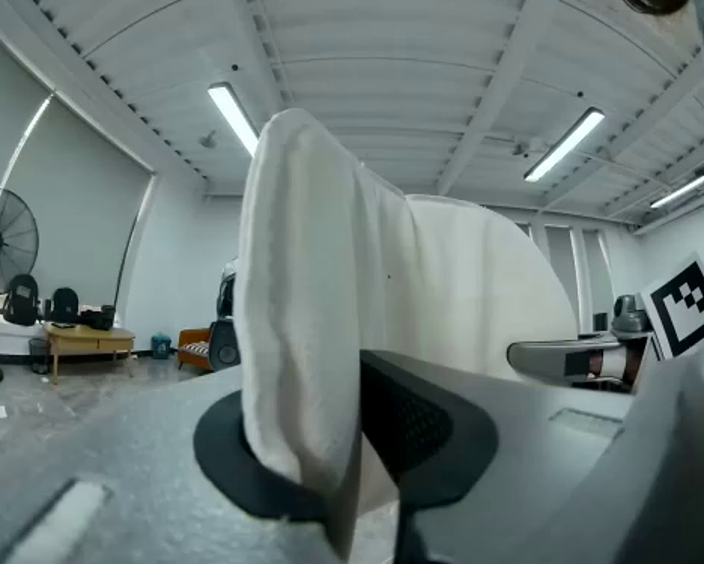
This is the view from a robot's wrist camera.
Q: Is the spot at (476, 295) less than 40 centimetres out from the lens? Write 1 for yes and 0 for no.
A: 1
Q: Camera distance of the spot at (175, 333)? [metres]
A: 3.092 metres
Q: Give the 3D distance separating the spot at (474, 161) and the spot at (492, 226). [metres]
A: 3.033 metres
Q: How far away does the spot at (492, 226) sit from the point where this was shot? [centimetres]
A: 19.1 centimetres
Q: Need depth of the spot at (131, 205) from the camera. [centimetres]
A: 215.1 centimetres
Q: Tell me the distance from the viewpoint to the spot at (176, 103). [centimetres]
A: 154.8 centimetres
